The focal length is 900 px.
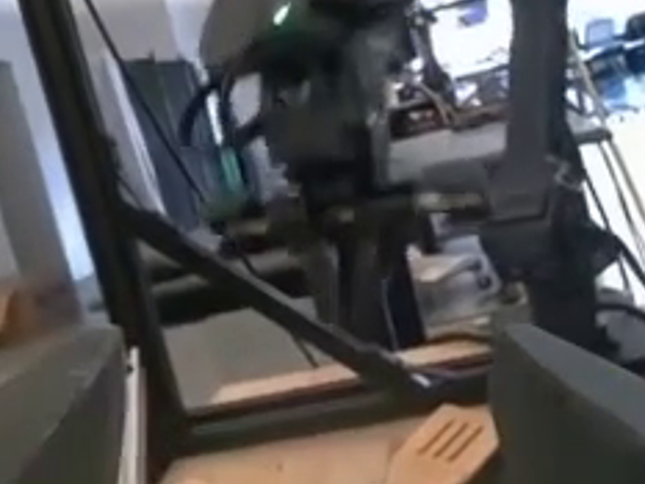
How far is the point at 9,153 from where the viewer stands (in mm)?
5751

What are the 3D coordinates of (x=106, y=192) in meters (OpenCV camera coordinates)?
(-0.188, -0.043, 0.763)

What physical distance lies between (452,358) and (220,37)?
1.326ft

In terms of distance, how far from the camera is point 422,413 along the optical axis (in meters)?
0.77

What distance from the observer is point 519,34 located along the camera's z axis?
2.542ft

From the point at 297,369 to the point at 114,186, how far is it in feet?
1.00

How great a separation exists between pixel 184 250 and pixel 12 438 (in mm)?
708

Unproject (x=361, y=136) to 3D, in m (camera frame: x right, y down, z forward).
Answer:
(0.022, -0.065, 0.558)

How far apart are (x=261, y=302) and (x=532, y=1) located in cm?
34.4

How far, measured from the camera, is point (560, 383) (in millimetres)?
92

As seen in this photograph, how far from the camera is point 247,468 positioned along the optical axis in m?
0.75

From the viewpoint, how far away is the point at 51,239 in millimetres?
5864

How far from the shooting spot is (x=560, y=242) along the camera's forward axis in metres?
0.73

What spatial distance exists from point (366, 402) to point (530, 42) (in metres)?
0.34

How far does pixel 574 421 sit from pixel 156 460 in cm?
75.0

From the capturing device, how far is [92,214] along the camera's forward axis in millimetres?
767

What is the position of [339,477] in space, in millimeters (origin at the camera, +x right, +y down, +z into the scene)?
(10, 177, 688)

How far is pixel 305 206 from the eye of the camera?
1.891 ft
